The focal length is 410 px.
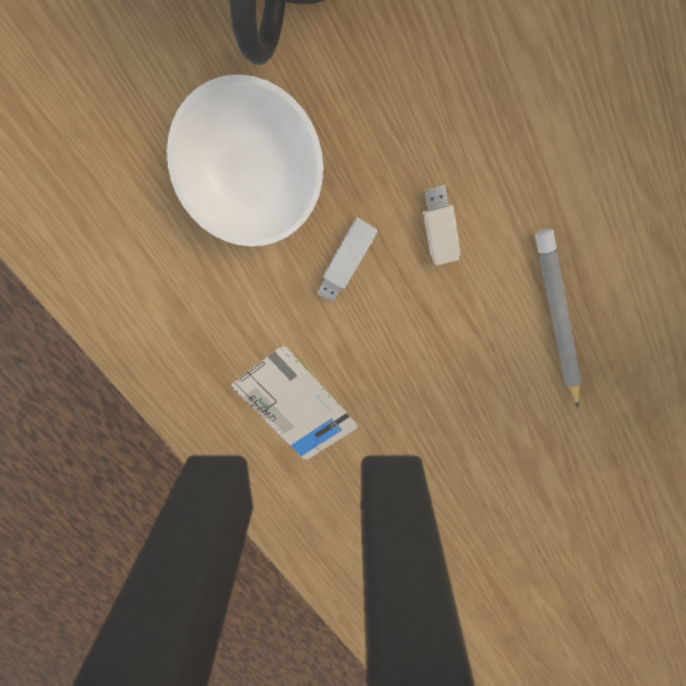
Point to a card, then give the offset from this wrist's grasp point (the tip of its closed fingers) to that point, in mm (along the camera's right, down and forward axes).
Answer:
[294, 403], offset (-27, 12, 213)

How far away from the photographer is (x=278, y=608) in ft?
5.698

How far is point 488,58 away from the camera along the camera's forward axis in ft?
0.720

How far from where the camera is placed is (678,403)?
29.5 cm

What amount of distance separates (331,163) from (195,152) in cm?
7.7

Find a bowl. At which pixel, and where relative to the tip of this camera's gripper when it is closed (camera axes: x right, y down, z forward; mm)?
[245, 159], offset (-48, -140, 144)

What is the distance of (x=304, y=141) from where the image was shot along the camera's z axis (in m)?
0.227

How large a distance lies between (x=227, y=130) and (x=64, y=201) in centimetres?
11.6

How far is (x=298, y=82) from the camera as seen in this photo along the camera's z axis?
0.748 feet

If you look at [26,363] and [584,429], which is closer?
[584,429]

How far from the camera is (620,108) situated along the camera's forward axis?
0.740 feet

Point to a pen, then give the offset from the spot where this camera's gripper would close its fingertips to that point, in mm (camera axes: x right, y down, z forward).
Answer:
(559, 310), offset (145, -54, 165)

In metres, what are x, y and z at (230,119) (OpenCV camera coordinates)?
(-0.063, -0.125, 0.231)

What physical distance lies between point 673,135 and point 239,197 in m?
0.247

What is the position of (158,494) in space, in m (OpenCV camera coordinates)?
(-0.675, 0.554, 1.517)

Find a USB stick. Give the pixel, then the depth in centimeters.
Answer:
(441,227), 24.5 centimeters

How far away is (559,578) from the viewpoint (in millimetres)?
370

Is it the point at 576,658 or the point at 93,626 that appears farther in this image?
the point at 93,626

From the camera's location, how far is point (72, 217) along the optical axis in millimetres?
264

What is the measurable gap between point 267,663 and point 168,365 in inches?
85.09

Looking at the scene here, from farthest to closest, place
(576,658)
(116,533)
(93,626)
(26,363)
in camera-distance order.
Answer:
1. (93,626)
2. (116,533)
3. (26,363)
4. (576,658)

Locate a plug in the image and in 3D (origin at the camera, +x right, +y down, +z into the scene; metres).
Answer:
(347,259), at (0.003, -0.052, 0.257)
